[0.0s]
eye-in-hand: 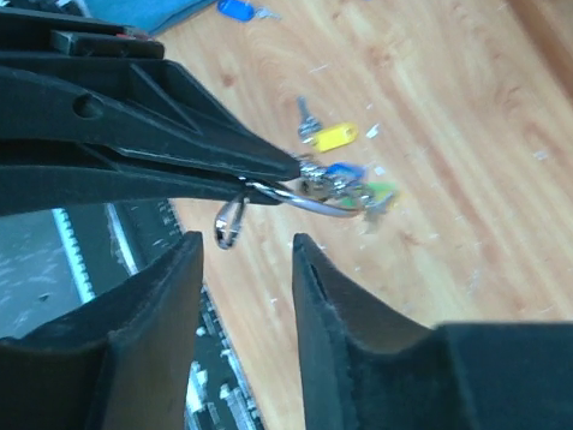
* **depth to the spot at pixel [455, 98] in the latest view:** 0.478 m
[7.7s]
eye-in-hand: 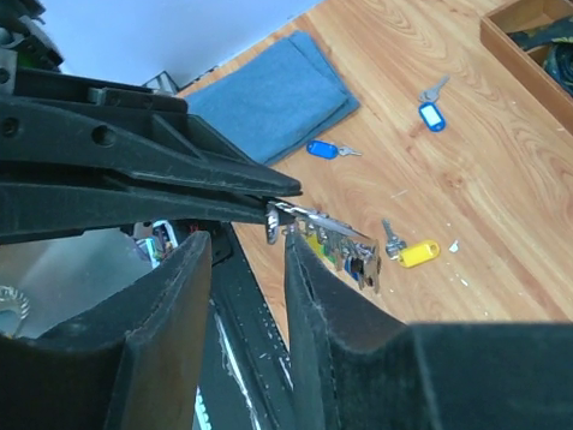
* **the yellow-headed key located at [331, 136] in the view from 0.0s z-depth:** 0.488 m
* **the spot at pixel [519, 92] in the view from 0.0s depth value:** 0.468 m
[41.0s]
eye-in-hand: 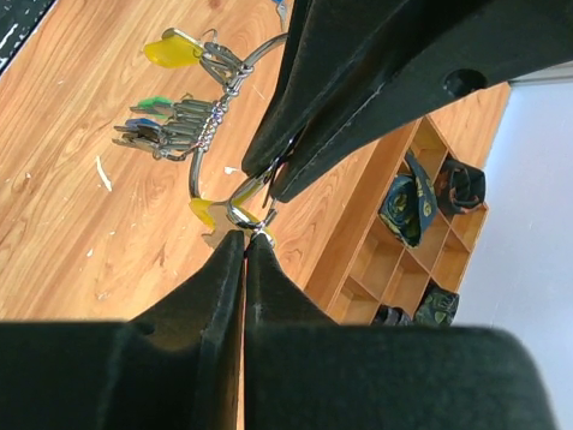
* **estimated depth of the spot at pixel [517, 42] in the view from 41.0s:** 0.082 m
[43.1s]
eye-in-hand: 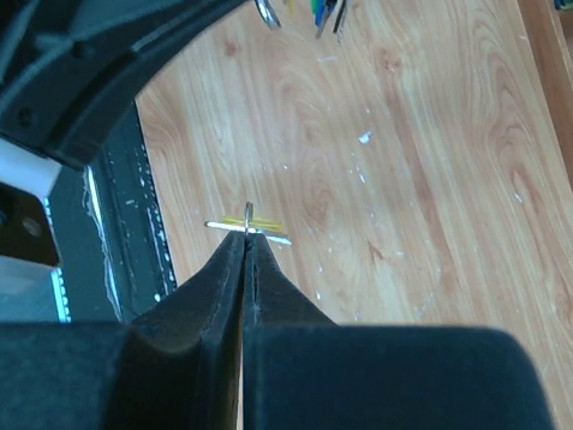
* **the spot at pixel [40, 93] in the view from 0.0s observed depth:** 0.137 m
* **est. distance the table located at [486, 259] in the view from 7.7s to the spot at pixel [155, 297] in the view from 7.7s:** 0.501 m
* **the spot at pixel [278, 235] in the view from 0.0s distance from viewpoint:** 0.482 m
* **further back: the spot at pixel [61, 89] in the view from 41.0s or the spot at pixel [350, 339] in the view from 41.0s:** The spot at pixel [61, 89] in the view from 41.0s
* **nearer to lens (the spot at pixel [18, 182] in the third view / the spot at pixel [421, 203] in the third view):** The spot at pixel [18, 182] in the third view
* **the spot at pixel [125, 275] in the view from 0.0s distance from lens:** 0.497 m
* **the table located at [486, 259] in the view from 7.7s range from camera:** 0.527 m
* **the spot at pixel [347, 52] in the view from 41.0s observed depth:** 0.103 m
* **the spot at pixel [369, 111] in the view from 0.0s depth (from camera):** 0.489 m
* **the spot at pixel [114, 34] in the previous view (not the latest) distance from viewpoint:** 0.399 m
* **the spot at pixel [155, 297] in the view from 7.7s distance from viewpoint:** 0.092 m
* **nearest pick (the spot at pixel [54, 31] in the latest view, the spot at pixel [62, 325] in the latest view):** The spot at pixel [62, 325] in the latest view
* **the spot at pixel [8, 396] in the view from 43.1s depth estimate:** 0.030 m
